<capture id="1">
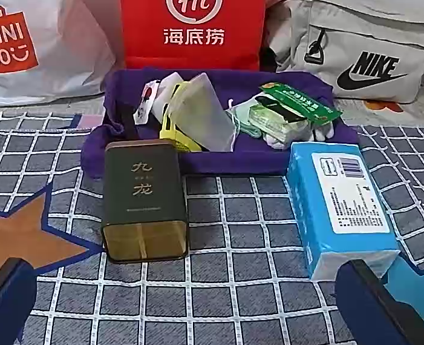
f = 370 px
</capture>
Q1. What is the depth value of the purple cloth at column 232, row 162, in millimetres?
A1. 446 mm

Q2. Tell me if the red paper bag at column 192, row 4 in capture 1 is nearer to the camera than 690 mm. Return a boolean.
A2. True

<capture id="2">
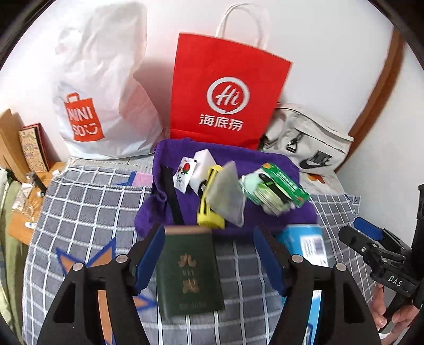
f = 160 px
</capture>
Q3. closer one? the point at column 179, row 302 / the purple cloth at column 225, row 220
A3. The point at column 179, row 302

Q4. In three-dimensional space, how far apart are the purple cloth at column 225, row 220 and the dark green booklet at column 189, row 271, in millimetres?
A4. 119 mm

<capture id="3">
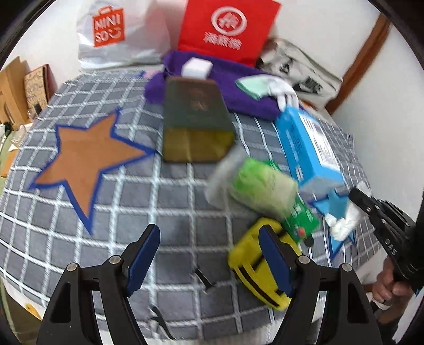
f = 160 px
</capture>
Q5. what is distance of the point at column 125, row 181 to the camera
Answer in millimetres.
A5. 170 mm

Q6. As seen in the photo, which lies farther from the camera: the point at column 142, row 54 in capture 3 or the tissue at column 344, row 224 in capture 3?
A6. The point at column 142, row 54 in capture 3

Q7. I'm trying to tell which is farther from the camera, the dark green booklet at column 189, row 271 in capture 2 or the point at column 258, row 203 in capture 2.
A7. The point at column 258, row 203 in capture 2

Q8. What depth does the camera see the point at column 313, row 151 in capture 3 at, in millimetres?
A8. 207 mm

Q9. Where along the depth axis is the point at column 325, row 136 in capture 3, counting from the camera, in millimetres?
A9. 244 mm

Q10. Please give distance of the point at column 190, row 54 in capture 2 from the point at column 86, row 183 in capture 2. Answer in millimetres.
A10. 327 mm

